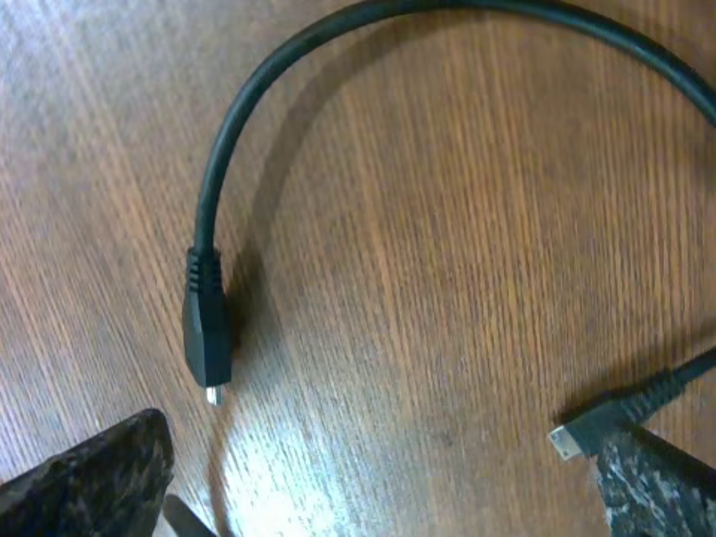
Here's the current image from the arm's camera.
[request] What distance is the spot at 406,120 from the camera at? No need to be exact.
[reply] Approx. 144 millimetres
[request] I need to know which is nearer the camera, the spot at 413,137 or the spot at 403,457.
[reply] The spot at 413,137
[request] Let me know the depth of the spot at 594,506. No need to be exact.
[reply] Approx. 173 millimetres
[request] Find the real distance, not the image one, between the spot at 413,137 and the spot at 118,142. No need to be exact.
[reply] Approx. 93 millimetres
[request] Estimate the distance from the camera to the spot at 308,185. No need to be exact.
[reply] Approx. 153 millimetres
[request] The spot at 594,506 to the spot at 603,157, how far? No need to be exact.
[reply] Approx. 127 millimetres
